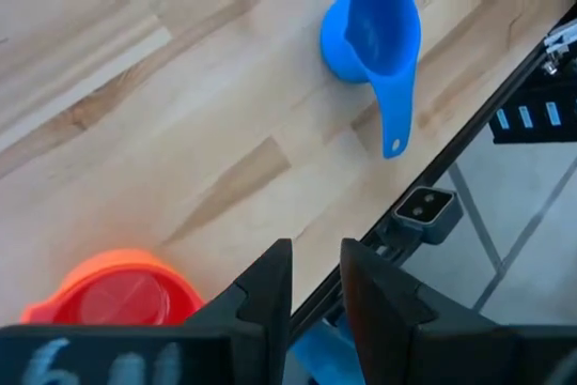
- the red cup at (115, 302) horizontal side vs hand: left
- the red cup at (115, 302) along-axis offset from fingertips: 8.9 centimetres
